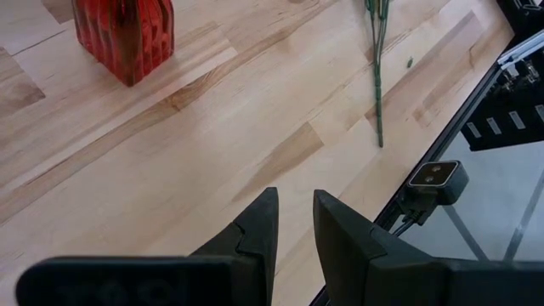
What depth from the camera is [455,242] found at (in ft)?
5.736

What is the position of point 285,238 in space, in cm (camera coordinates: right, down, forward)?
(1.1, 7.8, 26.0)

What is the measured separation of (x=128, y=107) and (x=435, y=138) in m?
0.371

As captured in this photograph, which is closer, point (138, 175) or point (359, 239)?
point (359, 239)

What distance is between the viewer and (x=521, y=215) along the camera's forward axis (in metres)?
2.128

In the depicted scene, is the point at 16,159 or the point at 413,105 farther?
the point at 413,105

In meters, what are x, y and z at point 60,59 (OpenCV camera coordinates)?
(-0.161, -0.072, 0.206)

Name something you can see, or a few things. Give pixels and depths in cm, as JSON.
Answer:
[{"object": "red vase", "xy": [123, 35], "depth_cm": 17.9}]

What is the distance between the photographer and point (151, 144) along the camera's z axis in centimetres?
22.3

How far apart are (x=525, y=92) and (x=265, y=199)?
720 mm

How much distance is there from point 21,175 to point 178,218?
0.108m

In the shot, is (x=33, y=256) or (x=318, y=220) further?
(x=33, y=256)

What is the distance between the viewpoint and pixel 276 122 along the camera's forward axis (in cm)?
27.5

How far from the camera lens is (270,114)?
10.76 inches

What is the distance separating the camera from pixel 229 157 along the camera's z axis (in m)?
0.249

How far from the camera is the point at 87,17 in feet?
0.569

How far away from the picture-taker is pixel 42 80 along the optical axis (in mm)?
199
